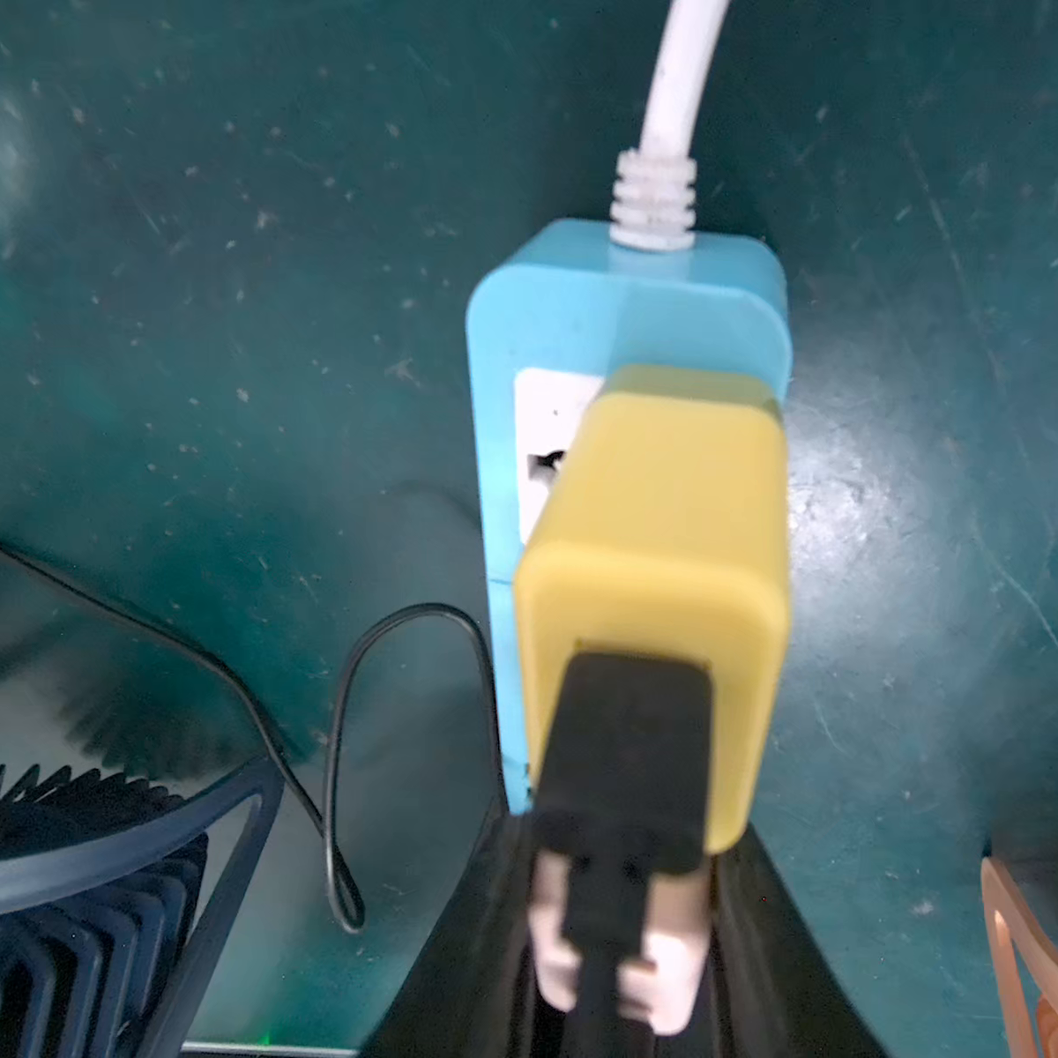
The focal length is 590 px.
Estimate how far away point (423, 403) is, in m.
0.136
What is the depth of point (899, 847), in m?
0.191
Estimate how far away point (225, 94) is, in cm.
11.0
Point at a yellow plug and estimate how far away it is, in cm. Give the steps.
Position in the image: (656, 556)
Edges: (517, 569), (789, 628)
Size in pixels = sqrt((789 - 517)**2 + (628 - 569)**2) = 278 px
Real size ~ 2.7 cm
Distance from the camera = focal length * real size / size in pixels = 590 * 2.7 / 278 = 5.7 cm
